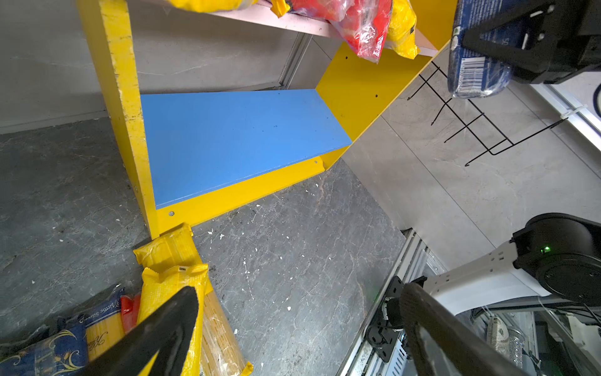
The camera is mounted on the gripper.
In camera coordinates, point (324, 172) has a depth of 699mm.
In camera coordinates, point (52, 40) has a depth of 346mm.
In camera coordinates, point (365, 103) has a depth of 543mm.
In camera coordinates, point (421, 135) has a depth of 633mm.
In camera coordinates, point (55, 151) has a depth of 390mm.
